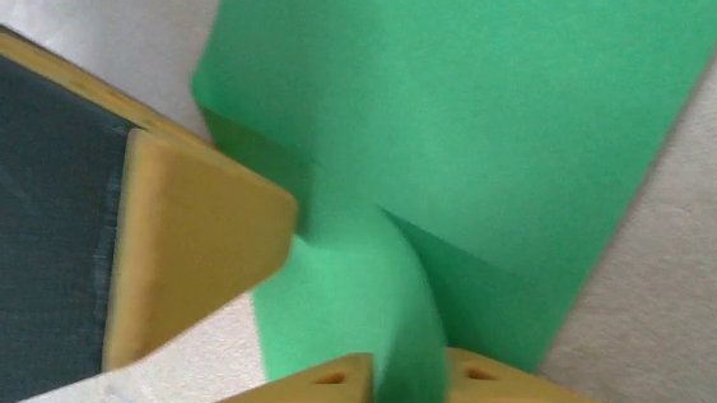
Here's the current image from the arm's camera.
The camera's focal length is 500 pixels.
Would you say the paper at <482, 58> is left or right of the gripper?
Answer:
right
Quick one: in the hand's frame, is the paper at <482, 58> up or down from the tool line, and how far?
Answer:
up 5.5 cm
What forward advance puts the fingertips level with the paper at <482, 58>?
Answer:
1.7 cm
